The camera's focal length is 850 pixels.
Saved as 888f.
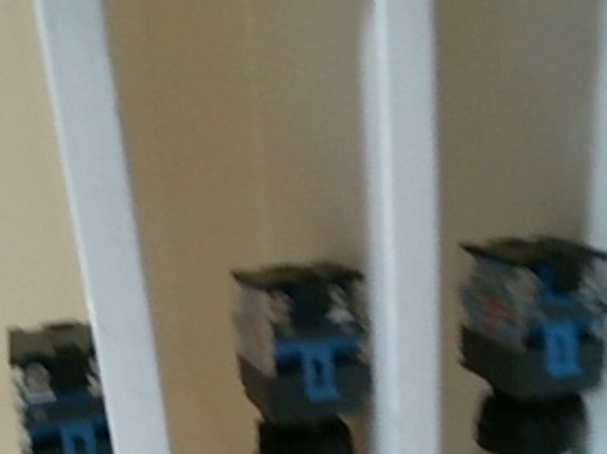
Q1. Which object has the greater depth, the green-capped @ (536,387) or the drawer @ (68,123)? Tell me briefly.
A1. That's the green-capped.

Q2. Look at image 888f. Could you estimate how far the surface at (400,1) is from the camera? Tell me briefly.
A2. 17.5 cm or so.

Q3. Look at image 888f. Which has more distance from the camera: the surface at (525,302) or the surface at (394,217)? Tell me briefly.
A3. The surface at (525,302), by depth.

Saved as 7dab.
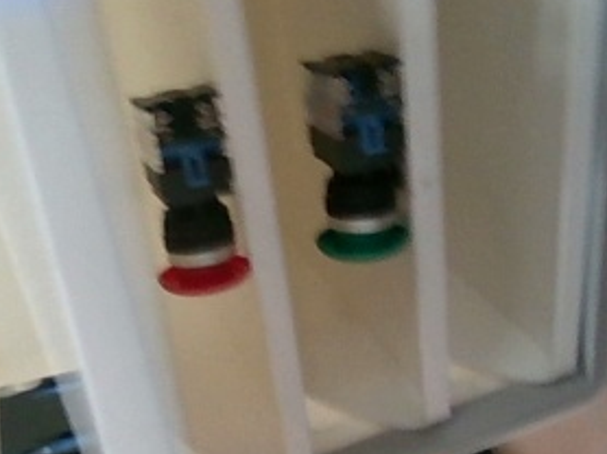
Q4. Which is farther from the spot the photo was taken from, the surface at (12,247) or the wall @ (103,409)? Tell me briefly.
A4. The surface at (12,247), it's more distant.

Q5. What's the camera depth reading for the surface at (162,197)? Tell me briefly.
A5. That's 32.2 cm.

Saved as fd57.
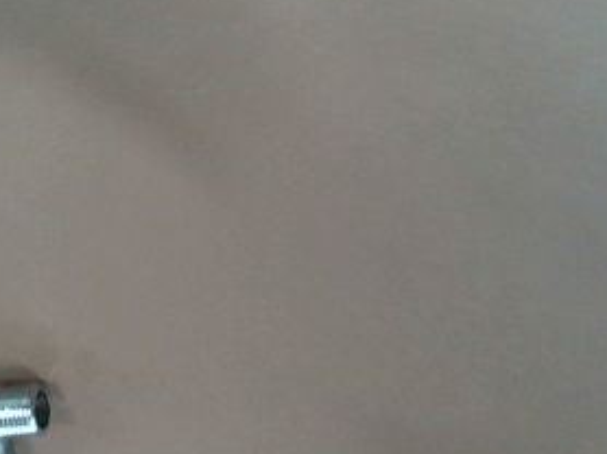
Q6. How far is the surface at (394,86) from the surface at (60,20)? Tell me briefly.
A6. approx 10.0 cm

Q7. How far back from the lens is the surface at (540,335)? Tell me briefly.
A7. I'd estimate 28.6 cm.

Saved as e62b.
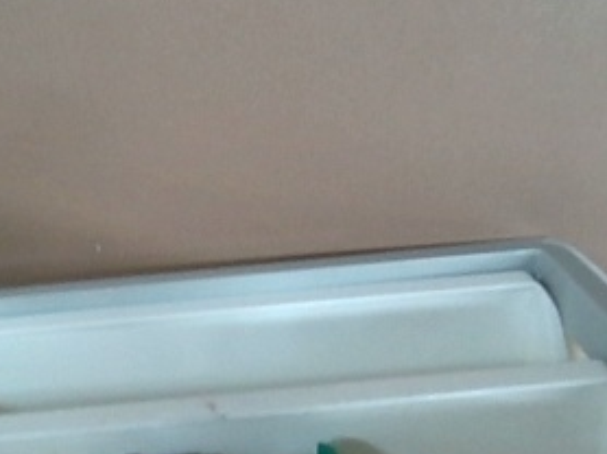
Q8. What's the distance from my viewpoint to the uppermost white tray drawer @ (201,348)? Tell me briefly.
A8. Maybe 30.5 cm.

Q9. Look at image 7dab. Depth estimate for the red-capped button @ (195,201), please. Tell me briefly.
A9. Roughly 32.4 cm.

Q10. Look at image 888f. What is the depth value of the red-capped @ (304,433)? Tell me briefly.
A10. About 23.3 cm.

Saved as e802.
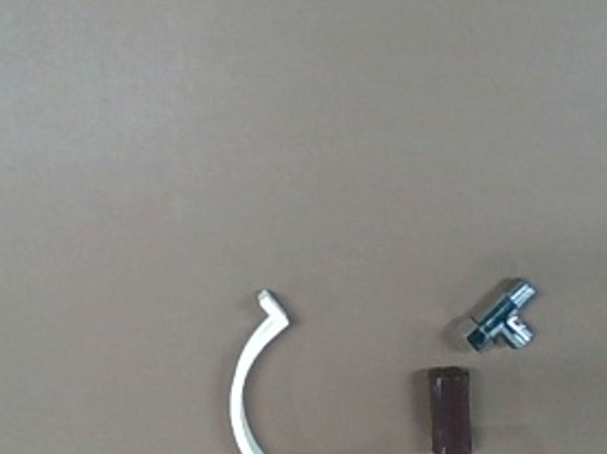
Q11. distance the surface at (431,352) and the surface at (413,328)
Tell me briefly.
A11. I'd say 2.2 cm.

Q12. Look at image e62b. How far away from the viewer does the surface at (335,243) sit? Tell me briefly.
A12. It's about 32.4 cm away.

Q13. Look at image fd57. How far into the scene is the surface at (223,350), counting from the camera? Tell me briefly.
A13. Roughly 29.6 cm.

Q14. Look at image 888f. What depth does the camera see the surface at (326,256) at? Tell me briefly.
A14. About 23.6 cm from the camera.

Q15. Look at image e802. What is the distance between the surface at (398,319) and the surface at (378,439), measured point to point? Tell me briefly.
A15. Roughly 9.3 cm in a straight line.

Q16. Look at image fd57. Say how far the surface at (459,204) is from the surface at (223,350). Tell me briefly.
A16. Roughly 9.6 cm.

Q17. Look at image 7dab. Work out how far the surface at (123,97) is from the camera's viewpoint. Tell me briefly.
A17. 32.8 cm.

